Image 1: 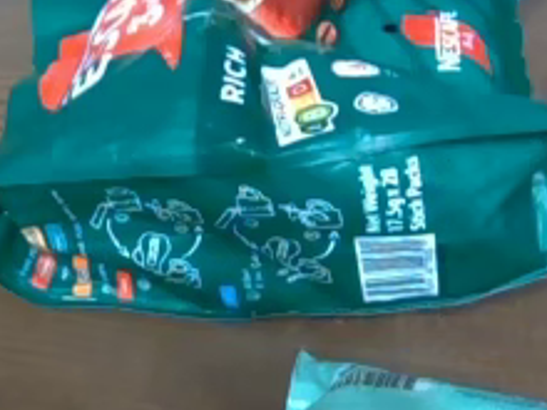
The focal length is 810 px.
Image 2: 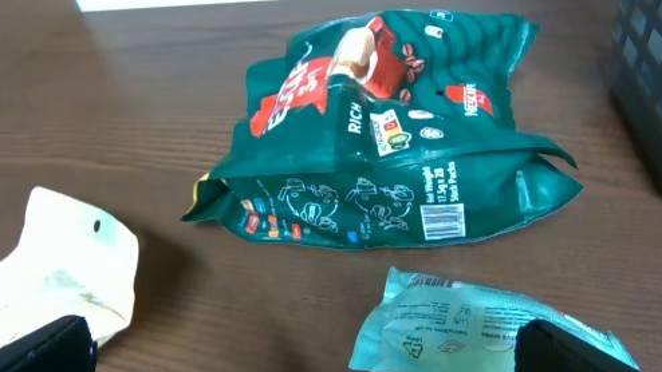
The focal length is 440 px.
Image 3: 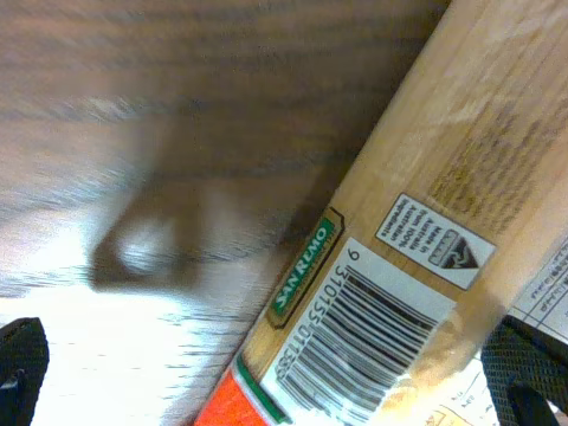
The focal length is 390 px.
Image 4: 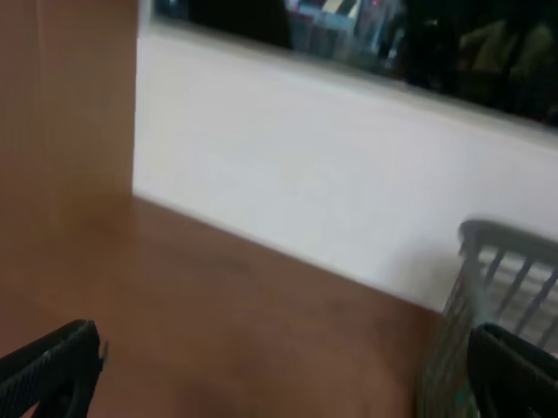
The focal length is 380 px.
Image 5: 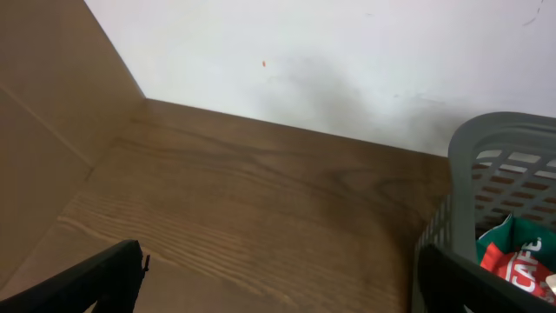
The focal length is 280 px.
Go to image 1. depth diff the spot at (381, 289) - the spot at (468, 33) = -50 millimeters.
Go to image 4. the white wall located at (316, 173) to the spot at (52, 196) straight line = 476 millimeters.
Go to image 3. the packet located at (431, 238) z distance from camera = 83 millimeters.
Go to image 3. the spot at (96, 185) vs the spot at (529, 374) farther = The spot at (96, 185).
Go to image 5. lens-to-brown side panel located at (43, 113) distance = 498 millimeters.
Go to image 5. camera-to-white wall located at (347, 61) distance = 468 millimeters.
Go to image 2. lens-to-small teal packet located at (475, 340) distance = 189 millimeters.
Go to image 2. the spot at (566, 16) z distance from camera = 481 millimeters.
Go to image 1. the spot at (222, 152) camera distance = 237 millimeters.
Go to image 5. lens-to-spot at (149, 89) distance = 710 millimeters.
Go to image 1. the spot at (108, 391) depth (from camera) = 264 millimeters.
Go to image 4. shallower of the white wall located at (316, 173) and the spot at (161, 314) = The spot at (161, 314).
